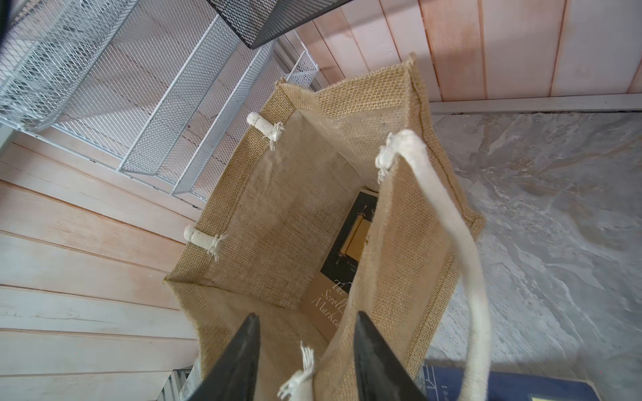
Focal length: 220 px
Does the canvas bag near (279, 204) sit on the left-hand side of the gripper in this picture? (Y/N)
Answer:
Y.
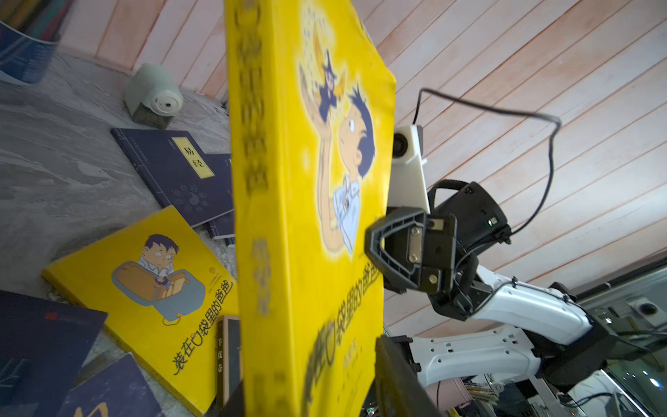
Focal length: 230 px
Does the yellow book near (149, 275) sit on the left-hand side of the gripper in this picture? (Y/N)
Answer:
Y.
